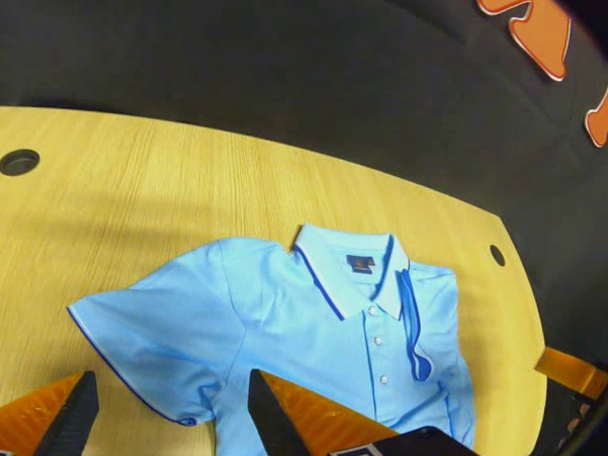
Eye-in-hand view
**Can you tell how far the surface at (x=20, y=157) is from the camera? [centimetres] Reply in plain English.**
About 27.6 centimetres from the camera.

**Nearer to camera: the surface at (x=121, y=336), or the surface at (x=166, y=128)? Reply in plain English.**
Pretty sure it's the surface at (x=121, y=336).

**Tell me the distance from the viewpoint to the surface at (x=410, y=94). [centimetres] Reply in plain English.**
About 41.6 centimetres from the camera.

**Please report the distance between the lens and the surface at (x=408, y=361). [centimetres] Reply in plain English.**
Looks like 32.8 centimetres.

**How far into the scene is the surface at (x=56, y=272), counting from the camera? [centimetres] Reply in plain English.**
About 21.6 centimetres.

